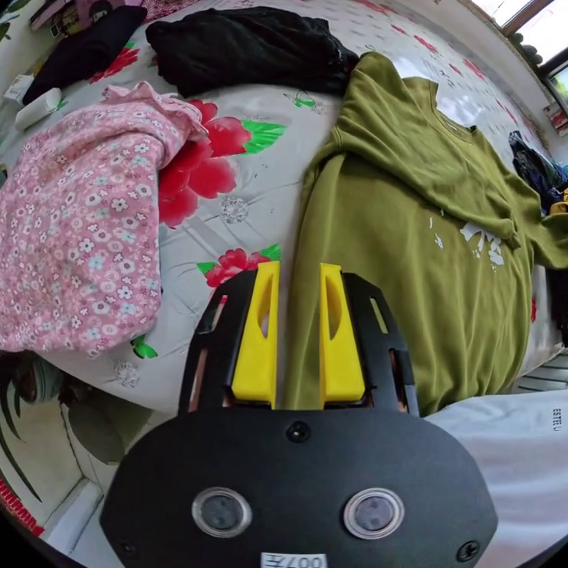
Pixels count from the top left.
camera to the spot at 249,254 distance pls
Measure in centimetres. 30.6
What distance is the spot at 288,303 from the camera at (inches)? 11.9
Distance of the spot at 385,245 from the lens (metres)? 0.320
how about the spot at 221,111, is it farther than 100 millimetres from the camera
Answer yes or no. Yes.
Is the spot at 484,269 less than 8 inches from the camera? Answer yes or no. No.
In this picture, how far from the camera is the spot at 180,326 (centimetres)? 27.7
